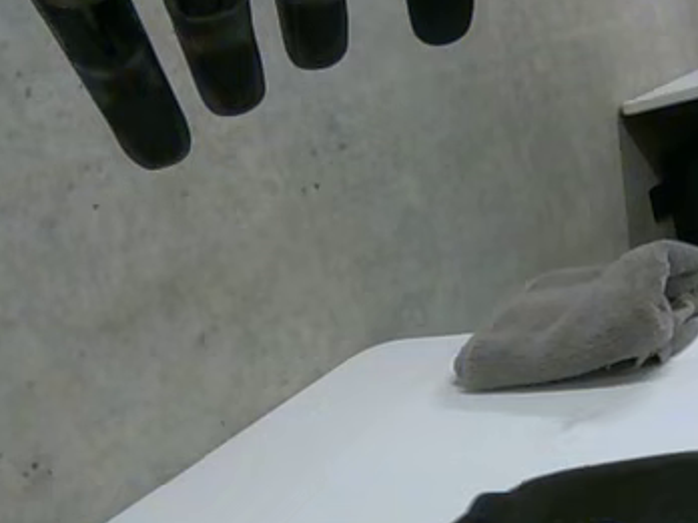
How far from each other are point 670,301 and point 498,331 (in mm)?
154

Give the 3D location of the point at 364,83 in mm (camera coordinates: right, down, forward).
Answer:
(23, -233, 1067)

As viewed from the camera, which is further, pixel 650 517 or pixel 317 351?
pixel 317 351

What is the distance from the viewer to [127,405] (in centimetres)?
75.5

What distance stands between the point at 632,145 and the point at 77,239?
136.5cm

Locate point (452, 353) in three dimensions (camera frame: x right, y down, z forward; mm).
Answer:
(113, 101, 854)

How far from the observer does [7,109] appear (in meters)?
0.716

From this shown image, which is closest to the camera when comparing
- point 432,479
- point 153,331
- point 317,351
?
point 432,479

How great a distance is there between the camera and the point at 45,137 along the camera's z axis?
0.737 meters

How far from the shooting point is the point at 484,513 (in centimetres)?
23.9

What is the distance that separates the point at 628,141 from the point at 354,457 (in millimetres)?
1316

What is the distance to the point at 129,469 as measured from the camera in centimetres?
74.7

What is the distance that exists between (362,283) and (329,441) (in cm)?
32.6

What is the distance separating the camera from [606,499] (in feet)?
0.683

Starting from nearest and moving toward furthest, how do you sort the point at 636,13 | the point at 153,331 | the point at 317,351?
the point at 153,331, the point at 317,351, the point at 636,13

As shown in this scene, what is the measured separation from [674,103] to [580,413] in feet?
4.909

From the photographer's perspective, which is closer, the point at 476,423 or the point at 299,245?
the point at 476,423

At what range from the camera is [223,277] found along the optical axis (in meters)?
0.856

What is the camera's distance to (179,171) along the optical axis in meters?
0.835

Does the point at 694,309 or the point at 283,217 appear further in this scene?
the point at 283,217

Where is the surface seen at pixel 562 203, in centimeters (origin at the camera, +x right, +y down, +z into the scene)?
(40.0, -11.0, 145.2)

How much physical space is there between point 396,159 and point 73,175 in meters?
0.469

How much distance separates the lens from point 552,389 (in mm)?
653
